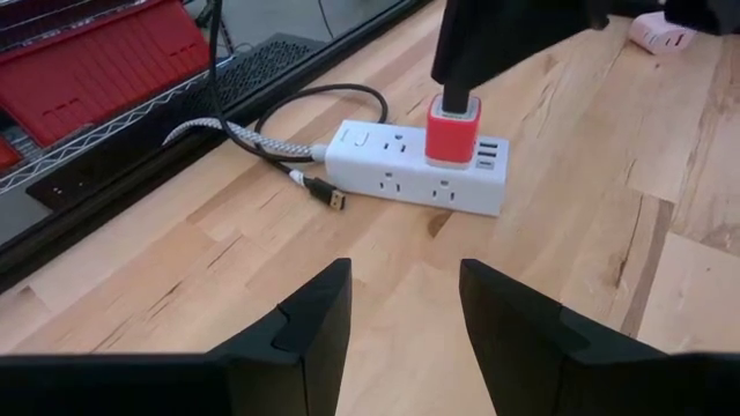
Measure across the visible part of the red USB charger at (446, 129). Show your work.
Physical span ≈ 3.2 cm
Endpoints: (425, 127), (477, 132)
Span in pixels = √((477 − 425)² + (132 − 127)²) = 52 px
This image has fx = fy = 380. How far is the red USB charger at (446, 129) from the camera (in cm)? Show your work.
Depth = focal length × physical span ÷ span in pixels = 380 × 3.2 ÷ 52 = 23.4 cm
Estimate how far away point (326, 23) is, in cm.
229.0
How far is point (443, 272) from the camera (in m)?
0.248
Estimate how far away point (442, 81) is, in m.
0.215
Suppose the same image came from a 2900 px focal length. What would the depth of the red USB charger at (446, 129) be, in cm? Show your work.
Depth = focal length × physical span ÷ span in pixels = 2900 × 3.2 ÷ 52 = 178.5 cm
